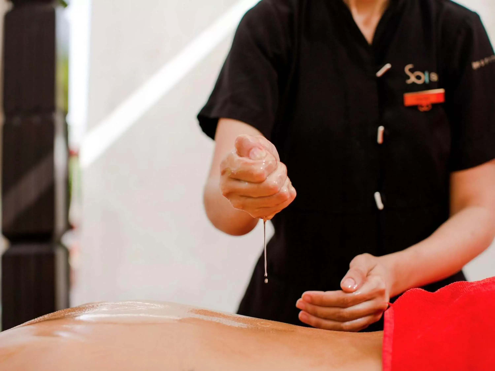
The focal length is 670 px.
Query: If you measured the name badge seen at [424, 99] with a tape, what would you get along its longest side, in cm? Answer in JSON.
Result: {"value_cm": 7.0}
